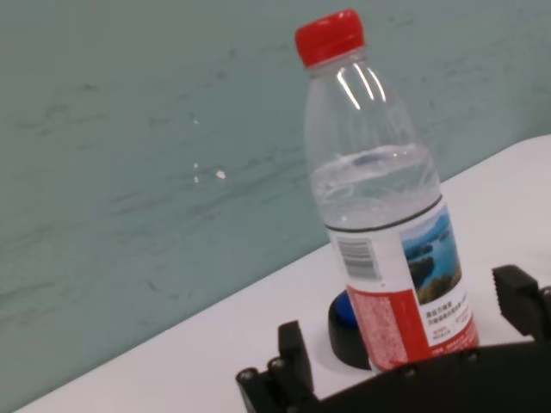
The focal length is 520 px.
Input: Measure the straight-line distance from the spot at [533, 213] to the bottle at [383, 216]. I need it in inches. Leave out the unit.
Output: 13.0
Input: I need to know which of the bottle at [383, 216] and the spot at [533, 213] is farther from the camera.
Output: spot at [533, 213]
Input: For this image, is the camera closer to the spot at [510, 47] or not, when compared with the spot at [184, 390]? (Y/N)
Output: N
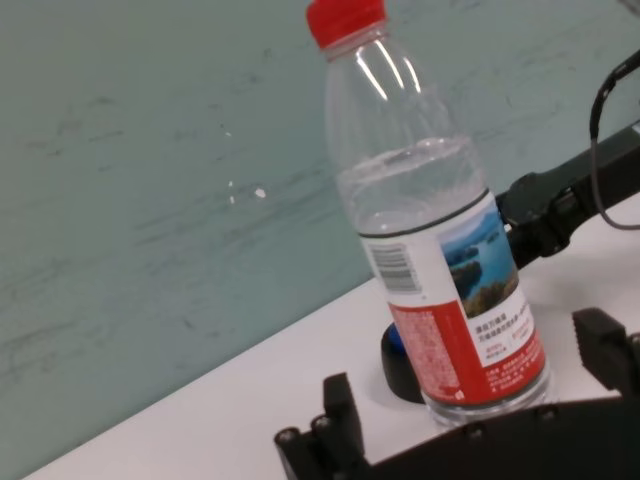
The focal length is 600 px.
Input: Measure the straight-line distance from the bottle at [430, 230] to the spot at [224, 288]. I need it in inches. Leave out the unit.
Output: 12.4
Input: I need to know which of the spot at [516, 218] and the bottle at [430, 230] is farther from the camera.
Output: spot at [516, 218]
Input: For this image, is the camera closer to the spot at [87, 147] or not, when compared with the spot at [573, 148]? (Y/N)
Output: Y
